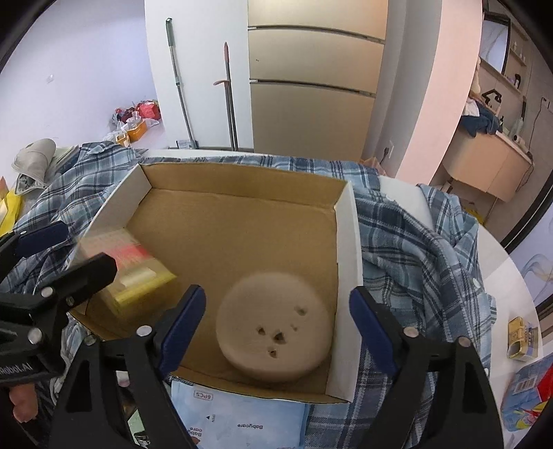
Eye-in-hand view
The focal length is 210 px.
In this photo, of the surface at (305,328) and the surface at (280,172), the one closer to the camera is the surface at (305,328).
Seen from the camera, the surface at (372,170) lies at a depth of 10.6 inches.
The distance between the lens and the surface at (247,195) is 8.7 inches.
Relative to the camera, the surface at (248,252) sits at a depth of 7.3 inches.
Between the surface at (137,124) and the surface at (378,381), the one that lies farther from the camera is the surface at (137,124).
